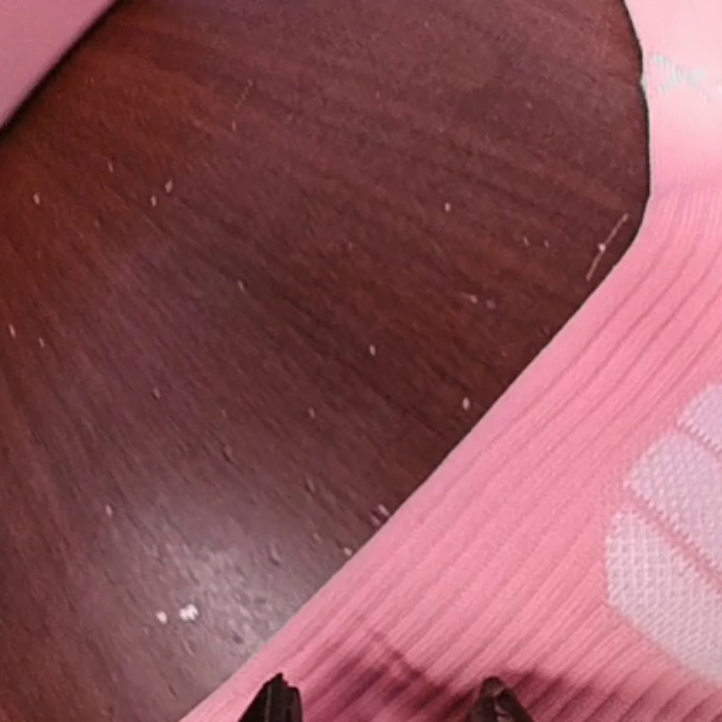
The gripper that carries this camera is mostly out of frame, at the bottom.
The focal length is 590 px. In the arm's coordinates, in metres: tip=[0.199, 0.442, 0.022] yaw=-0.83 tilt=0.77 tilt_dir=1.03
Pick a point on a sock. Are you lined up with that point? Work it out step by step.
Sock: pixel (667, 541)
Spot straight below the gripper: (388, 702)
Gap right in the picture ≈ 0.050 m
Gap up in the picture ≈ 0.026 m
Picture right, in the arm's axes = (cos(yaw), sin(yaw)) = (cos(-0.83), sin(-0.83)) = (0.675, -0.738)
Picture up, in the arm's axes = (-sin(yaw), cos(yaw)) = (0.738, 0.675)
Move = gap right * picture right + gap up * picture up = 0.050 * (0.675, -0.738) + 0.026 * (0.738, 0.675) = (0.053, -0.019) m
New position = tip + move = (0.199, 0.442) + (0.053, -0.019) = (0.252, 0.423) m
Length of the move = sqrt(0.053^2 + (-0.019)^2) = 0.056 m
Lined up (within 0.02 m)? 0.056 >= 0.02, so no
